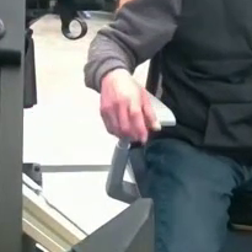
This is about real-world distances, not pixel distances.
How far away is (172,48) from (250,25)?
0.157 meters

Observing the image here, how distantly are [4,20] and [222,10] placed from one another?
26.41 inches

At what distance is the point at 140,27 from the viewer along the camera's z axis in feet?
2.502

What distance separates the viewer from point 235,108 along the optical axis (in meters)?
0.806

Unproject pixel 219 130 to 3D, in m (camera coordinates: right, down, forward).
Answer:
(0.196, 0.010, 0.819)

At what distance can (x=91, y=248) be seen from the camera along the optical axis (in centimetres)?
7.5

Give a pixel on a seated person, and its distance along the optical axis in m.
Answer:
(228, 77), 0.789 m

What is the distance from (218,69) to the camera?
0.780 meters

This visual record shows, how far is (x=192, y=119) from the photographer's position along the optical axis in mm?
834

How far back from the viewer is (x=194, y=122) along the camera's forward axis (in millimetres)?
834

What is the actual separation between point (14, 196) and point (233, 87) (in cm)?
72.3

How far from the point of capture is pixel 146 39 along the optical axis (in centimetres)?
76.7

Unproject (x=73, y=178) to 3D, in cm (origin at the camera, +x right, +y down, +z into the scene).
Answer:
(-24.7, 25.6, 198.0)

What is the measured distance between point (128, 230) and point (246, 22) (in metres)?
0.734

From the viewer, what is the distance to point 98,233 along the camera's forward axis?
8.3 cm
